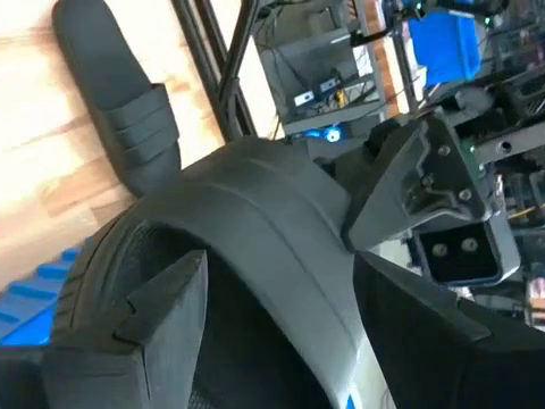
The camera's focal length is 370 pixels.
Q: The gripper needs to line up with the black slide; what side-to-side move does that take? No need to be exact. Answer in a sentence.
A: Measured sideways from the fingers, the position of the black slide is 16 cm left.
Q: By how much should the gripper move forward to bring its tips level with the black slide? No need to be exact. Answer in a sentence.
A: The remaining forward travel before the fingers are even with the black slide is 36 cm.
